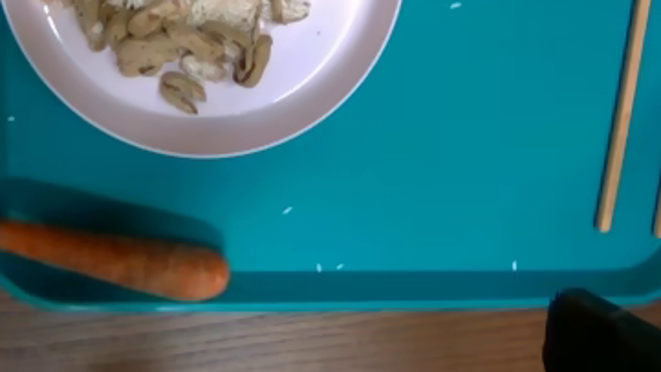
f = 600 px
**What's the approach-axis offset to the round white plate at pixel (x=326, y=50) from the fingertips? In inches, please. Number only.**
8.2

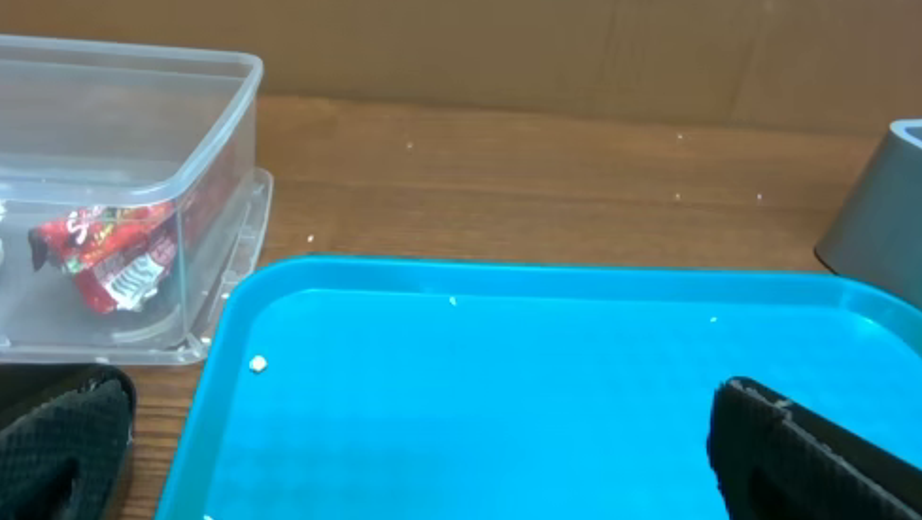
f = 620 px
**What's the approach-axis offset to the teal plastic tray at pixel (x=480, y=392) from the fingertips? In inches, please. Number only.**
6.2

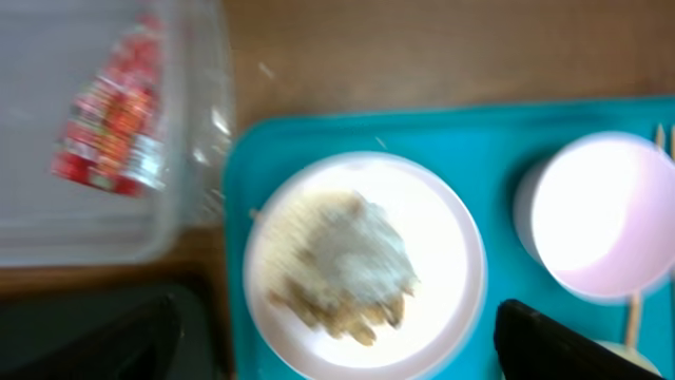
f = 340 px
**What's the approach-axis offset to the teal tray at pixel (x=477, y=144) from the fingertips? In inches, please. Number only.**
7.9

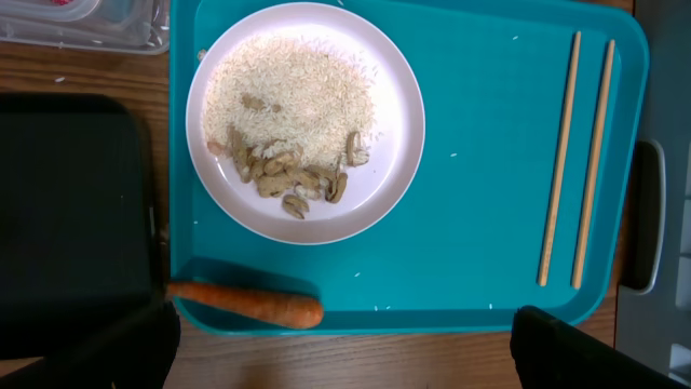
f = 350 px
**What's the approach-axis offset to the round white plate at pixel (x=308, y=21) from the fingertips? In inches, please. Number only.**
9.0

